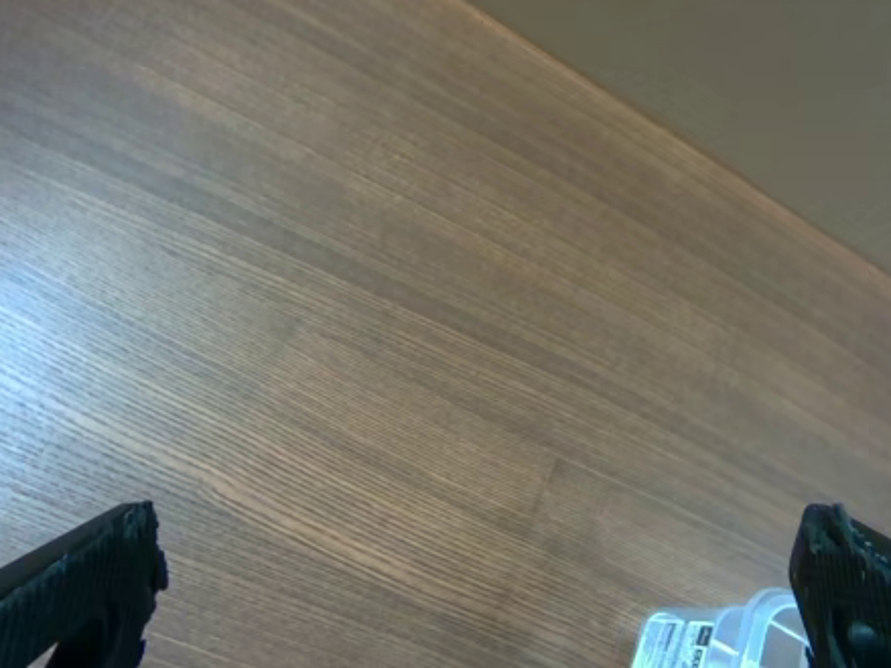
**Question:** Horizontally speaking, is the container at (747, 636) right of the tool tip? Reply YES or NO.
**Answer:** YES

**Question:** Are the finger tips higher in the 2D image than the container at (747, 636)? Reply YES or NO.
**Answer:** YES

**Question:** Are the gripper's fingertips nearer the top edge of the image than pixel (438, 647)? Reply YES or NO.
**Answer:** YES

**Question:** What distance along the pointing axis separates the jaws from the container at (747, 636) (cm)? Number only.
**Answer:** 11.6

